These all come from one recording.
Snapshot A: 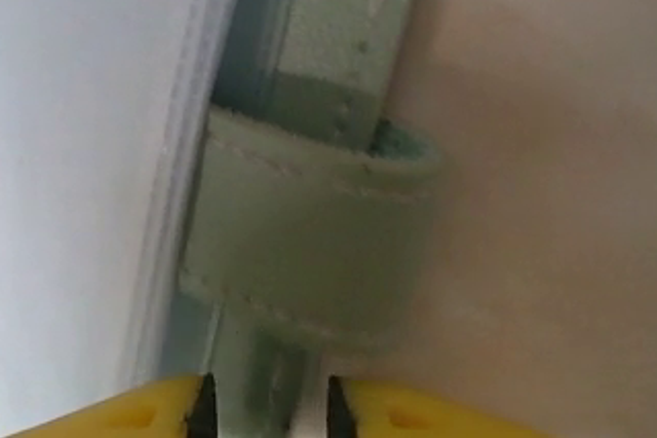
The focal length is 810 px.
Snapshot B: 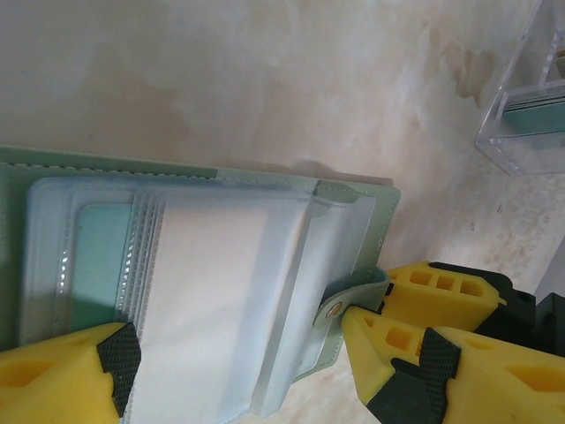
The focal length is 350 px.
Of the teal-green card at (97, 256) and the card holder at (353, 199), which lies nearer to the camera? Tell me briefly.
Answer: The teal-green card sits closer.
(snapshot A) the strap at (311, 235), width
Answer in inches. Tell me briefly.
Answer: 1.0 inches
